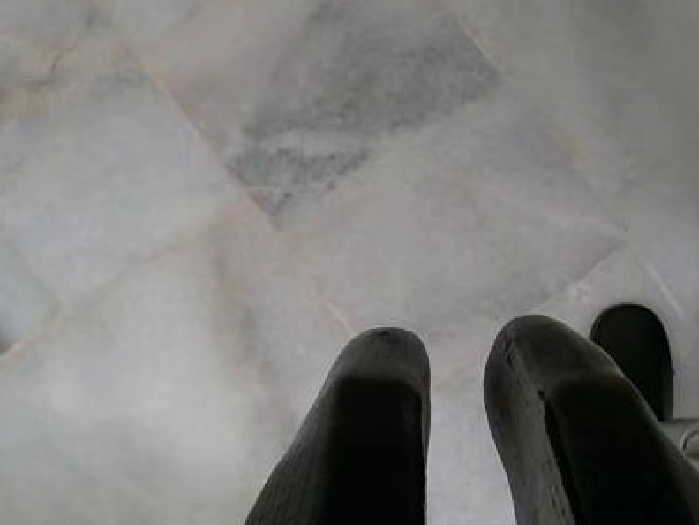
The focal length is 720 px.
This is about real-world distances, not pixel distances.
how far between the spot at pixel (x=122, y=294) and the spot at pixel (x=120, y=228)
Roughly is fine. Approx. 0.07m.
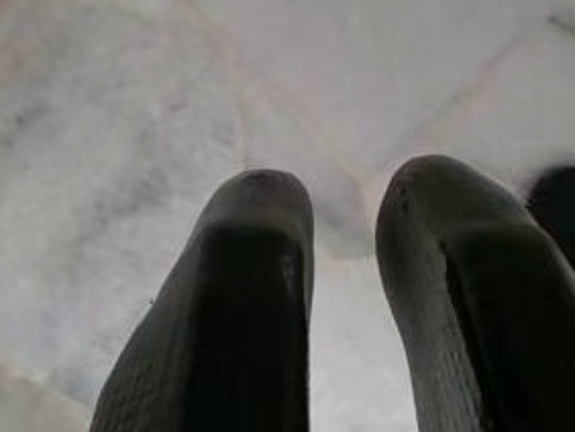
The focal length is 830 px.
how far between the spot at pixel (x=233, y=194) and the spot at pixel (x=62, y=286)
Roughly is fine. Approx. 0.66m.
